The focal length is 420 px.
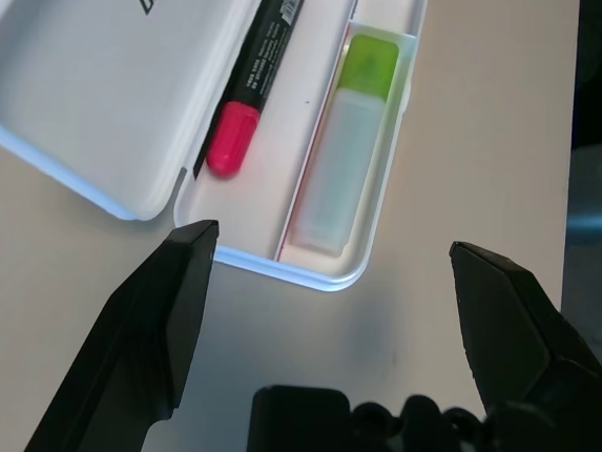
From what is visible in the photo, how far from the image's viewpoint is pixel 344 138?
19.8 cm

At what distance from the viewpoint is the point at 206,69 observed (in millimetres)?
197

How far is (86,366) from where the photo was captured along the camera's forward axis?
69mm

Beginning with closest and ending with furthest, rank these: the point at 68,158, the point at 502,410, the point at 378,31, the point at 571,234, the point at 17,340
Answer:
1. the point at 502,410
2. the point at 68,158
3. the point at 17,340
4. the point at 378,31
5. the point at 571,234

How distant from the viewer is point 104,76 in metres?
0.144

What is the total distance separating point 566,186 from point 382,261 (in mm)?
99

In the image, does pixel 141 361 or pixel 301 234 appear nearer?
pixel 141 361

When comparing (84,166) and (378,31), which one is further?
(378,31)

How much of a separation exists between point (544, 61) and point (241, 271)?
0.639 feet

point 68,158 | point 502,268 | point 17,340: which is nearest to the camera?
point 502,268

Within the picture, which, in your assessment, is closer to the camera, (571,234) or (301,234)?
(301,234)

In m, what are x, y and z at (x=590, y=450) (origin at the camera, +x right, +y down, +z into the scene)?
(0.045, 0.035, 0.063)

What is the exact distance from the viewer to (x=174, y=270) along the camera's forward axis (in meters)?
0.090

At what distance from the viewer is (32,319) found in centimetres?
17.5

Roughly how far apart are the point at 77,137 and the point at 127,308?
0.270 feet

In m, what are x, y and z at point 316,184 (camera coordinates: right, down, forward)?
(0.007, -0.019, 0.193)

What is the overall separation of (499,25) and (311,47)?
0.107 m

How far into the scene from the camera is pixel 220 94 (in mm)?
198

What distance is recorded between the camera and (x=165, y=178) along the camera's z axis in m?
0.177

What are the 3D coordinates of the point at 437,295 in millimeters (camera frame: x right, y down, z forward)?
(59, 30, 180)

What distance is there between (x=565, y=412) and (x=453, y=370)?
0.103 meters

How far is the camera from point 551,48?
0.224 m
